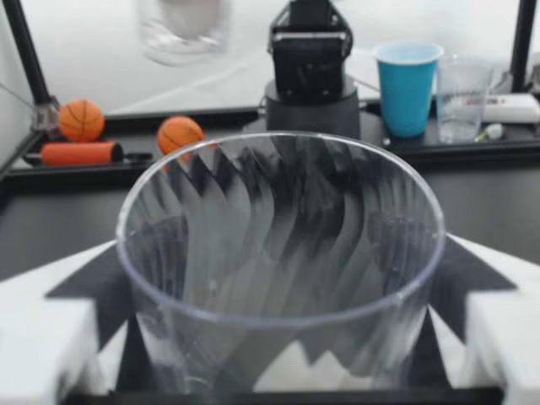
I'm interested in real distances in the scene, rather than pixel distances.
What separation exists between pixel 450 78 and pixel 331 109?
17.8cm

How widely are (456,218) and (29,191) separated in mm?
539

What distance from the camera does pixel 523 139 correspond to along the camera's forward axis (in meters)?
0.70

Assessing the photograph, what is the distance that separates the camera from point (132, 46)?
862 mm

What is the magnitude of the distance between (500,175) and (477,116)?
103 mm

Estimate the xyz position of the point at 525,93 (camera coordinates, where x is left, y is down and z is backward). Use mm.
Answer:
(-365, -163, -823)

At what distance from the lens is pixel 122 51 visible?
2.831 feet

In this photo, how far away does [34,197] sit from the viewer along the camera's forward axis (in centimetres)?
69.5

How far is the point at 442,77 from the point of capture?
71.5 cm

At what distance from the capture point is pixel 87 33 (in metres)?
0.83

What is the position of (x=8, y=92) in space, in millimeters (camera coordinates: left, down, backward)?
(408, -157, -787)

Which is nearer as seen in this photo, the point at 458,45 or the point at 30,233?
the point at 30,233

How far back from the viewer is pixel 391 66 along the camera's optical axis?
0.72 meters

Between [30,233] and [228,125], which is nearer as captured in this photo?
[30,233]

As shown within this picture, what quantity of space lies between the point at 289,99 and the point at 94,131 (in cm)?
32.9

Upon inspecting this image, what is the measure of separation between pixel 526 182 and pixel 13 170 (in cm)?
65.9

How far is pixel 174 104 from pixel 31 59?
0.754 feet

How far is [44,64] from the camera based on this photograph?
2.772 feet

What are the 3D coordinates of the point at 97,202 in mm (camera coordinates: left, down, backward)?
(238, 3, -677)

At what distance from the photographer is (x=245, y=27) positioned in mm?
889
